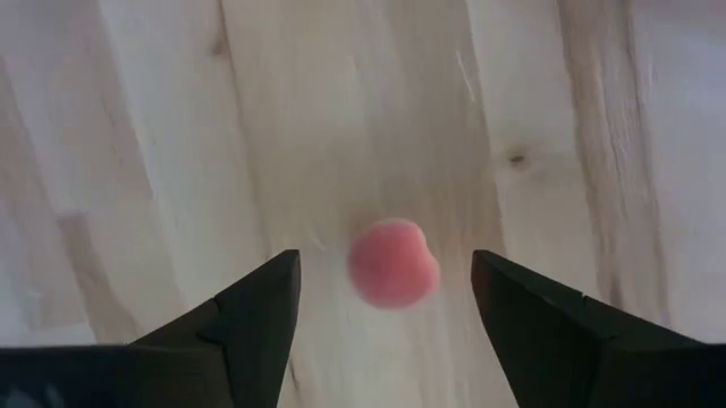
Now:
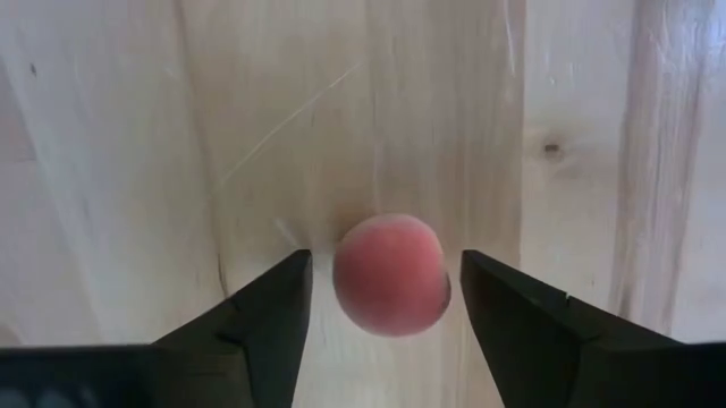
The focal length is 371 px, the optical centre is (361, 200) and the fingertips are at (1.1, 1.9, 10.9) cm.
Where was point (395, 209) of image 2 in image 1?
[394, 215]
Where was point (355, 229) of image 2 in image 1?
[362, 231]
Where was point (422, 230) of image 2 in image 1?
[412, 227]
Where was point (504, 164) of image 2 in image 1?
[478, 175]
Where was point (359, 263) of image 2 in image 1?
[363, 256]
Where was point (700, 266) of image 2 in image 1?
[684, 256]
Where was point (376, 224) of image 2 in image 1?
[375, 226]
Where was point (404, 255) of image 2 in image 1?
[396, 248]
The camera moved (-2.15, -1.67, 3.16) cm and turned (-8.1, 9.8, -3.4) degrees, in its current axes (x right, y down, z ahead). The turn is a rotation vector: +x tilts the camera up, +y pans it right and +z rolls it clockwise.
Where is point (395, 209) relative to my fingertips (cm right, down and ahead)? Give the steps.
Match in image 1: (394, 215)
Lens distortion: small
Without the rotation = (394, 215) rotated by (8.1, -9.8, 3.4) degrees = (331, 162)
Shift in x = 331 - 395 = -64 px
Pixels from centre = 331 - 361 = -30 px
Depth = (focal length * move right - pixels from centre * move ahead) / shift = (371 * (-2.15) - (-30) * 3.16) / (-64) = (-797.65 - (-94.8)) / (-64) = -702.85 / (-64) = 11.0 cm
Right of the camera = (x - centre x) * depth / focal length = (395 - 361) * 11.0 / 371 = 1.0 cm
Down from the camera = (y - centre y) * depth / focal length = (209 - 200) * 11.0 / 371 = 0.3 cm
From the fingertips = (right, down, depth) - fingertips = (1.0, 0.3, 11.0) - (1.1, 1.9, 10.9) = (-0.1, -1.6, 0.1) cm
Between the fingers? maybe
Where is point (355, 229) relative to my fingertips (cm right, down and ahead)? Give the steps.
Match in image 1: (362, 231)
Lens distortion: small
Without the rotation = (362, 231) rotated by (8.1, -9.8, 3.4) degrees = (298, 177)
Shift in x = 298 - 355 = -57 px
Pixels from centre = 298 - 361 = -63 px
Depth = (focal length * move right - pixels from centre * move ahead) / shift = (371 * (-2.15) - (-63) * 3.16) / (-57) = (-797.65 - (-199.08)) / (-57) = -598.57 / (-57) = 10.5 cm
Right of the camera = (x - centre x) * depth / focal length = (355 - 361) * 10.5 / 371 = -0.2 cm
Down from the camera = (y - centre y) * depth / focal length = (229 - 200) * 10.5 / 371 = 0.8 cm
From the fingertips = (right, down, depth) - fingertips = (-0.2, 0.8, 10.5) - (1.1, 1.9, 10.9) = (-1.3, -1.1, -0.4) cm
Between the fingers? maybe
